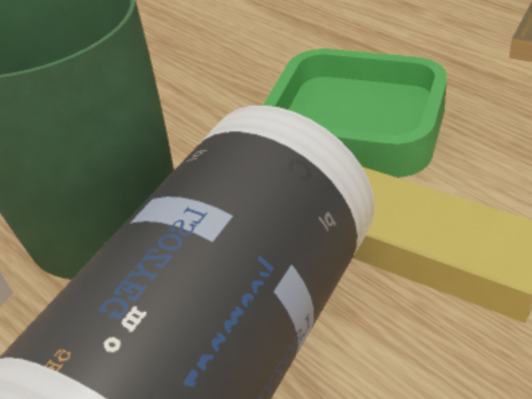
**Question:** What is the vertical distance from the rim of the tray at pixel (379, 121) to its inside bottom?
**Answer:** 13 mm

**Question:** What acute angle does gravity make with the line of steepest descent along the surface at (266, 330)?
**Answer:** 25°

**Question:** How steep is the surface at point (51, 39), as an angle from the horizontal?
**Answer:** 88°

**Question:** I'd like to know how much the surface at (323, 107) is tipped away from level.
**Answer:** 0°

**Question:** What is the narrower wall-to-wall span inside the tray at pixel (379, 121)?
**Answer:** 57 mm

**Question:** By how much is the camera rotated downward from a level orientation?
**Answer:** 42°

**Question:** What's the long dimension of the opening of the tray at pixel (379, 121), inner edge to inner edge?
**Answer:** 66 mm

